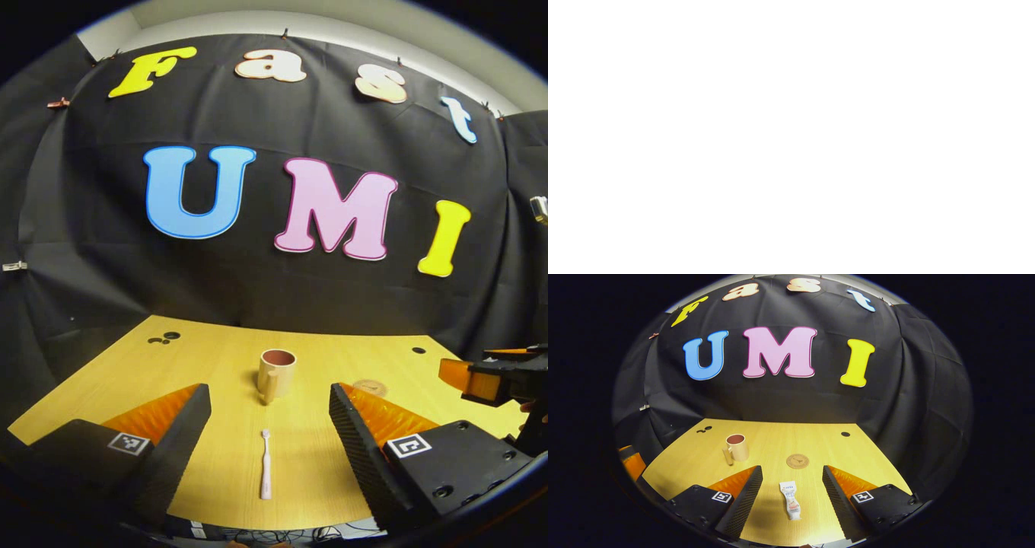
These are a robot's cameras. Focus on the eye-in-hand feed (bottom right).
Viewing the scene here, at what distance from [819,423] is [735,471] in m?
0.577

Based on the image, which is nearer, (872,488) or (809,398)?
(872,488)

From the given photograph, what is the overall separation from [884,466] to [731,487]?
55.5cm

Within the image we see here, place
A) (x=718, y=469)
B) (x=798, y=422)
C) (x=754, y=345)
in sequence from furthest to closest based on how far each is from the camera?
(x=798, y=422), (x=754, y=345), (x=718, y=469)

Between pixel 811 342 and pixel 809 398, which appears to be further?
pixel 809 398

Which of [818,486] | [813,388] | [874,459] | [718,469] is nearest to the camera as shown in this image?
[818,486]

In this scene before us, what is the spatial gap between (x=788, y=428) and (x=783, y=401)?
17.8 centimetres

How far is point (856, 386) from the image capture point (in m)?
0.616

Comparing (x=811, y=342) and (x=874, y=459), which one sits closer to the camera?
(x=874, y=459)

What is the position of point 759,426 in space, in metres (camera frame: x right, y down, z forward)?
(-0.198, 0.081, 0.717)

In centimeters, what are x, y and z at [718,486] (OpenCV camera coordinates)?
(-7.1, 7.8, 8.2)

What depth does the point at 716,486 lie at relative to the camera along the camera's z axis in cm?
8.1

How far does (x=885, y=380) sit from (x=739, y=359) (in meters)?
0.851

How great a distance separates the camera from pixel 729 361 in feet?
1.686

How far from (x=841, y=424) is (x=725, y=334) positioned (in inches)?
35.89

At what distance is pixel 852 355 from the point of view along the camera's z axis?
523mm

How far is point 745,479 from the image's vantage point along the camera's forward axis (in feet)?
0.348

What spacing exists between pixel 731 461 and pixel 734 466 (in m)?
0.039

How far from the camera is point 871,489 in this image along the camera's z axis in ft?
0.240

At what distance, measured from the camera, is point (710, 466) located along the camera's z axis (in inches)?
14.27

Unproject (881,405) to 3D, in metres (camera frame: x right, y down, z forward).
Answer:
(0.603, -0.067, 0.667)

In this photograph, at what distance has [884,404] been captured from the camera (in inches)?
25.93

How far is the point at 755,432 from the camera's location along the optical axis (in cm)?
64.0
